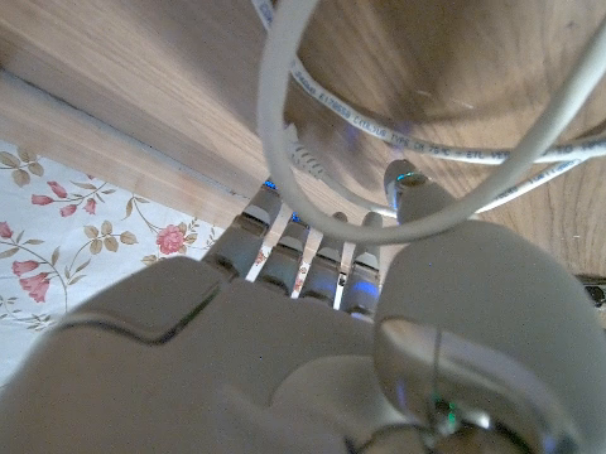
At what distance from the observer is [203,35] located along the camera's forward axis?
0.12m

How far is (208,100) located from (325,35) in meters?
0.09

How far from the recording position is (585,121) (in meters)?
0.10

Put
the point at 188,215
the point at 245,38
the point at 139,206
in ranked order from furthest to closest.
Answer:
1. the point at 188,215
2. the point at 139,206
3. the point at 245,38

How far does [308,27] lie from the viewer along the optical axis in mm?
99

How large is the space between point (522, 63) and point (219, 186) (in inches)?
10.95

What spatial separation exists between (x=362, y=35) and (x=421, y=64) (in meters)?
0.02

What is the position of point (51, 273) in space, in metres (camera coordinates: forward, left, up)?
(0.442, 0.362, -0.063)

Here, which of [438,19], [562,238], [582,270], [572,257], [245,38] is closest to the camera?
[438,19]

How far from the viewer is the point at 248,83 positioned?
0.455 feet

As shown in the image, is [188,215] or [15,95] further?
[188,215]

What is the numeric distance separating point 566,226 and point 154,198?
535 mm

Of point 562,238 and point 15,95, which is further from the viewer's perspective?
point 15,95

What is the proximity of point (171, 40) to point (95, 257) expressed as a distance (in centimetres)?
45.3

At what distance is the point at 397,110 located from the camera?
0.12 m

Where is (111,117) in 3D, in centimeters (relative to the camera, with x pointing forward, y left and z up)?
(22.6, 14.0, 7.4)

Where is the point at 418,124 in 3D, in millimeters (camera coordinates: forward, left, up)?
(124, -53, 43)

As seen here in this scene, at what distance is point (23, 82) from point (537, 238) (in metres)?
0.38

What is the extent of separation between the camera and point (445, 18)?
0.08 metres

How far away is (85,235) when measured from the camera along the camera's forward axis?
467 mm

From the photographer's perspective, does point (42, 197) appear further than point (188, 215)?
No

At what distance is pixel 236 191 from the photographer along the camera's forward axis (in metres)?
0.31

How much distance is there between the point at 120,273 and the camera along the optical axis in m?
0.50
